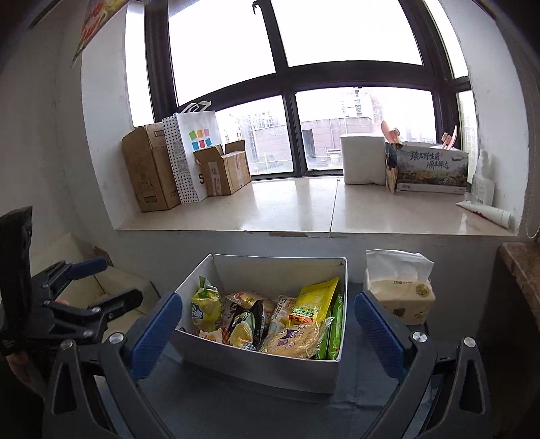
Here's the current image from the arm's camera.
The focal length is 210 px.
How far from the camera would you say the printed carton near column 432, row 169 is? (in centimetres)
50.2 centimetres

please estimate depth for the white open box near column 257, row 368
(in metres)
0.240 metres

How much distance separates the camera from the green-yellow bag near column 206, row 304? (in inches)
13.8 inches

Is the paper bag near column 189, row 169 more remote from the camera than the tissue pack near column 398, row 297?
yes

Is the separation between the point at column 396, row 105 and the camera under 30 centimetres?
no

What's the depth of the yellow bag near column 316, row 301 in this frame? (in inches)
13.2 inches

